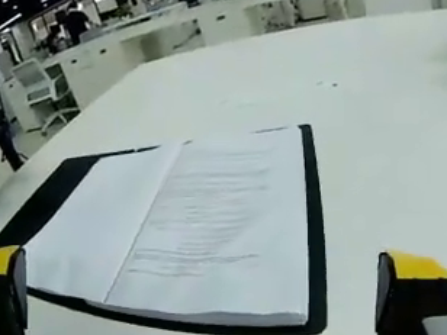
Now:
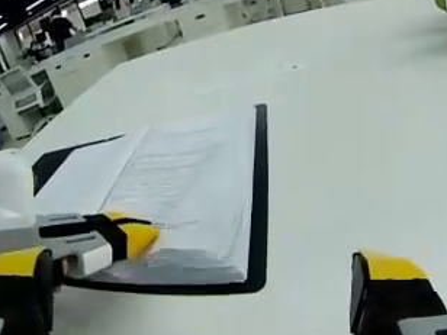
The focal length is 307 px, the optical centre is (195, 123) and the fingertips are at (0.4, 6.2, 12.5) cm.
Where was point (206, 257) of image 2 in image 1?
[263, 297]
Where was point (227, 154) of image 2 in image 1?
[275, 180]
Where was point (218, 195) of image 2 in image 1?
[269, 227]
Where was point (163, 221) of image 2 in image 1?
[211, 252]
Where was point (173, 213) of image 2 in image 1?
[221, 245]
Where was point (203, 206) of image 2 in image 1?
[255, 239]
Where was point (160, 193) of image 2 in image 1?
[204, 219]
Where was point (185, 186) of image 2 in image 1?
[231, 213]
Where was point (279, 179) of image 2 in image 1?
[332, 211]
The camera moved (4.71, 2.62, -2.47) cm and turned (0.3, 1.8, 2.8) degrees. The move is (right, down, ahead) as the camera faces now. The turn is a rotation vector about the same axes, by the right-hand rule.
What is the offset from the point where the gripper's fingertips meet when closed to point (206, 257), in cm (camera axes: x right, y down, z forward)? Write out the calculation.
Same point in image 1: (263, 297)
Lens distortion: too large to triangulate
Estimated depth ≈ 23.1 cm
Right of the camera ≈ 0.9 cm
Down from the camera ≈ 10.8 cm
From the fingertips = (right, down, depth) - fingertips = (0.9, 10.8, 23.1) - (0.4, 6.2, 12.5) = (0.5, 4.6, 10.6) cm
Between the fingers? no
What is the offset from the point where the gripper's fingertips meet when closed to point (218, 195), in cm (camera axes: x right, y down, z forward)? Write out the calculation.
Same point in image 1: (269, 227)
Lens distortion: too large to triangulate
Estimated depth ≈ 31.1 cm
Right of the camera = (x - centre x) * depth / focal length = (218 - 195) * 31.1 / 307 = 2.3 cm
Down from the camera = (y - centre y) * depth / focal length = (195 - 123) * 31.1 / 307 = 7.3 cm
From the fingertips = (right, down, depth) - fingertips = (2.3, 7.3, 31.1) - (0.4, 6.2, 12.5) = (1.9, 1.1, 18.6) cm
Between the fingers? no
